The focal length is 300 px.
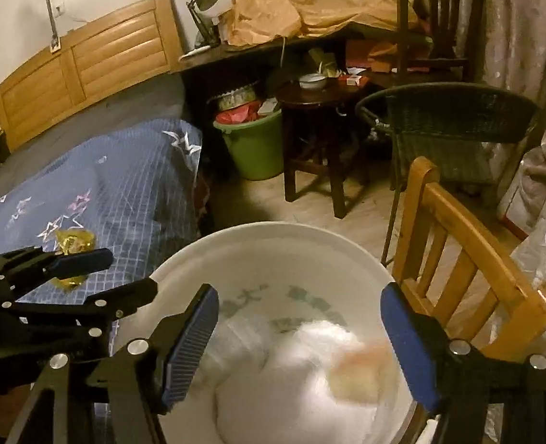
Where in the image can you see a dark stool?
(319, 133)

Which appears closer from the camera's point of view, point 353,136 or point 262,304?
point 262,304

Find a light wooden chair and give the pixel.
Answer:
(459, 249)

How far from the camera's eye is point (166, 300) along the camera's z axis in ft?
0.908

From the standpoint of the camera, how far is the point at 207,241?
29.0cm

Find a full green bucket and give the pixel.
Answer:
[254, 143]

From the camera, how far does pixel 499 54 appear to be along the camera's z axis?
0.607 m

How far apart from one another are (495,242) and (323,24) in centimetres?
115.1

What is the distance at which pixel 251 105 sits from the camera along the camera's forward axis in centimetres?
120.6

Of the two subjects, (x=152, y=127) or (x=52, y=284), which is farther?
(x=152, y=127)

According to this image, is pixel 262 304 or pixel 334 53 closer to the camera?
pixel 262 304

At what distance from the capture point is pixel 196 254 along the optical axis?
29.0cm

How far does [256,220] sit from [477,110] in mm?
897

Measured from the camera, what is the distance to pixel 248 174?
53.99 inches

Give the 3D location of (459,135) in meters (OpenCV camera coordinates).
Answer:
(0.414, -0.191, 0.542)

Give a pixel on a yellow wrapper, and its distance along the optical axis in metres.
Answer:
(74, 242), 0.342 metres

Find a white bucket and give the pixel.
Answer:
[276,227]

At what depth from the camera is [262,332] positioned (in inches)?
15.13

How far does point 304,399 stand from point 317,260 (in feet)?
0.576

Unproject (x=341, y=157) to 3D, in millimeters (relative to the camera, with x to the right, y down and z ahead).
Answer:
(263, -249, 1101)

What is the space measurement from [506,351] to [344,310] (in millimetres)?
190

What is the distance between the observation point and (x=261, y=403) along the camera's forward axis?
311mm
